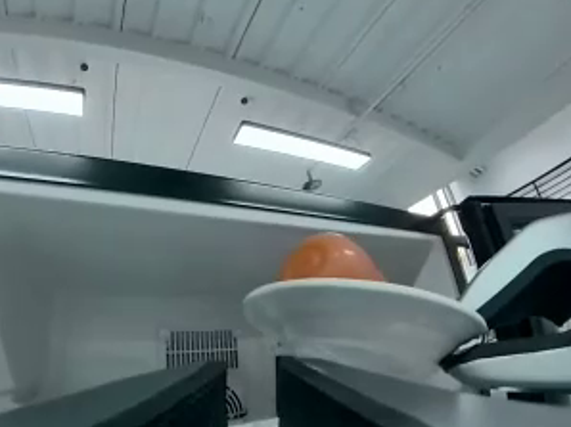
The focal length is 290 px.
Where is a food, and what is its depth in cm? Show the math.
Pixel: (324, 255)
Edge pixels: (288, 257), (370, 257)
Apparent size = 370 - 288 = 82 px
Physical size ~ 3.8 cm
Depth = focal length * physical size / apparent size = 290 * 3.8 / 82 = 13.4 cm
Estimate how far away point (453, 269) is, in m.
0.248
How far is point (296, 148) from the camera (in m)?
2.099
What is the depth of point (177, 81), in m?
1.877
